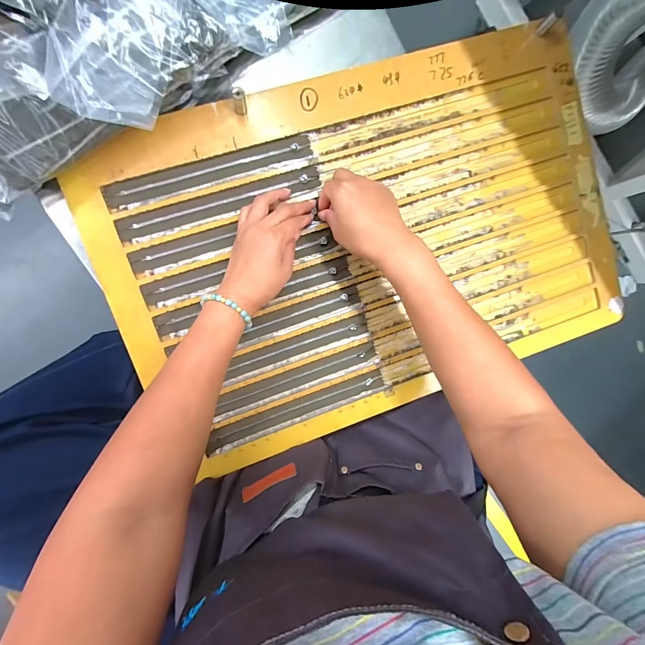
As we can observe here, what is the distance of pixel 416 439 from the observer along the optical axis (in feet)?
1.379

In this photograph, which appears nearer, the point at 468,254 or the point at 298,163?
the point at 298,163

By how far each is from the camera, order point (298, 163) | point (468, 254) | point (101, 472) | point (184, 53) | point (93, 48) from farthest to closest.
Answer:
point (468, 254)
point (298, 163)
point (184, 53)
point (93, 48)
point (101, 472)

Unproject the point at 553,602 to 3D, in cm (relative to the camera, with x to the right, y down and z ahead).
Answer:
(13.3, 16.2, 17.5)

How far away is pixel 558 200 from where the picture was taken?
0.450 m

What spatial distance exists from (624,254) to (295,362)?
1314 mm

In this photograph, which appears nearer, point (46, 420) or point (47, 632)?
point (47, 632)

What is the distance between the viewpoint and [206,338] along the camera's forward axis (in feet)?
0.983

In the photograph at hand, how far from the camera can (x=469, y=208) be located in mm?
433

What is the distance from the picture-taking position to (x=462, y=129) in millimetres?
426

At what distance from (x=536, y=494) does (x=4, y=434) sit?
1.683 feet

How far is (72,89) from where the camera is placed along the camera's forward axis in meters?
0.270

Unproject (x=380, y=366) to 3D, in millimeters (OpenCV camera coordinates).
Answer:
(81, 62, 426)

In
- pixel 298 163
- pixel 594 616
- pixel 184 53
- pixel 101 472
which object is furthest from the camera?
pixel 298 163

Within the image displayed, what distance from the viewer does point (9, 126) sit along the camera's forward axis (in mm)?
293

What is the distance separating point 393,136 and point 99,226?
389 mm

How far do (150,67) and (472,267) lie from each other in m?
0.451

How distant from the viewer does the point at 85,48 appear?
0.275 m

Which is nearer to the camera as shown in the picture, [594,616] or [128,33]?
[594,616]

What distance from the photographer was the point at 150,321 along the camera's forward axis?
37.6cm

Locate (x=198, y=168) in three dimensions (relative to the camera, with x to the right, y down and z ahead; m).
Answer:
(-0.156, -0.194, 0.380)

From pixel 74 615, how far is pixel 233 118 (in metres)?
0.471

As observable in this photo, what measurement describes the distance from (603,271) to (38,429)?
78.0 cm
